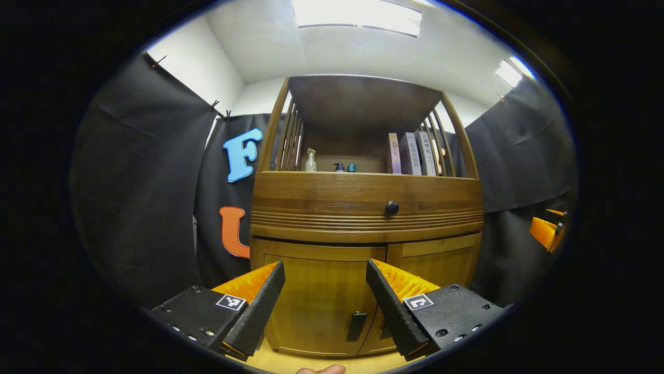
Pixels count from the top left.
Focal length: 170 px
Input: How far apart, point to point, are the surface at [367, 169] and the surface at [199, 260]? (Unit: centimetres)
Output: 99.7
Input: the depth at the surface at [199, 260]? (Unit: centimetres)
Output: 59.1
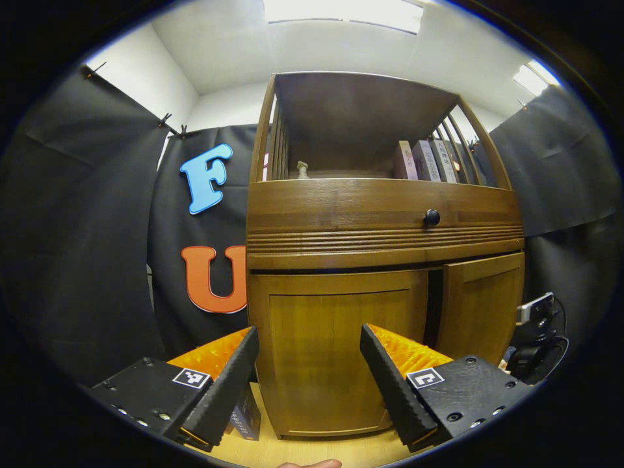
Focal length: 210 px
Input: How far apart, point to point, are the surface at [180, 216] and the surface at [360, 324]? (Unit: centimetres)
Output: 73.6
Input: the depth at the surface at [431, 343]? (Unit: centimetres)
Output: 24.6
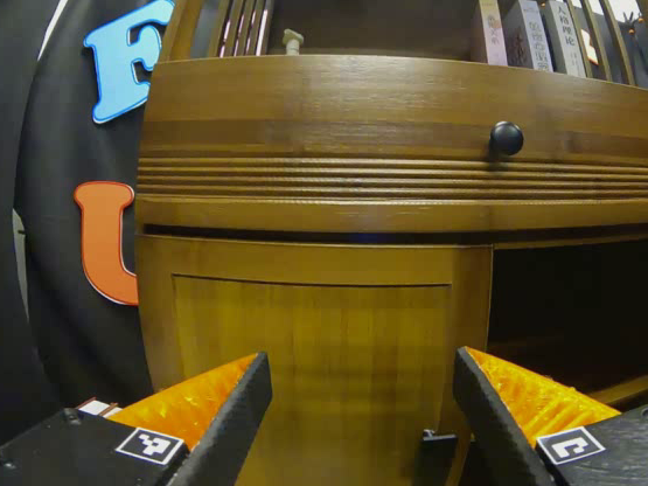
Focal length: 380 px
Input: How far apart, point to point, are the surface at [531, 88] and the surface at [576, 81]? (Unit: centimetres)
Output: 5.0
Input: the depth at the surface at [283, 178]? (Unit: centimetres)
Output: 24.1
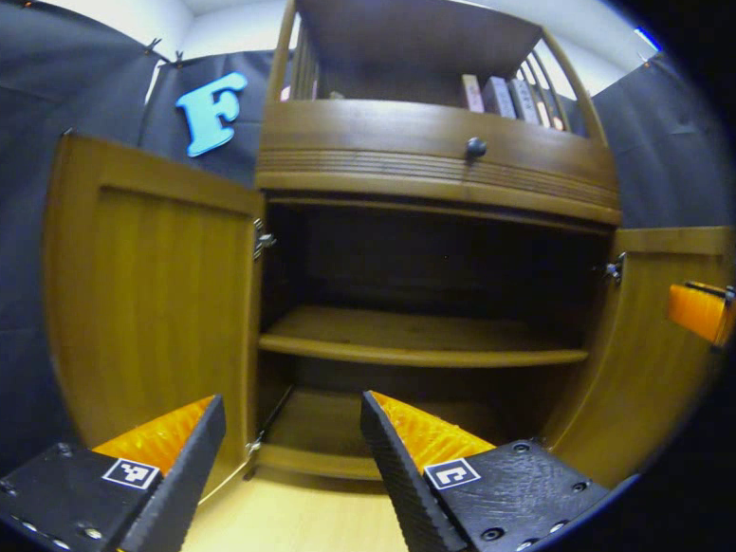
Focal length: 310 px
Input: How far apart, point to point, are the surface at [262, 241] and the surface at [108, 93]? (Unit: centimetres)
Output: 74.4
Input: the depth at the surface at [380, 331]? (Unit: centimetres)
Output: 46.9
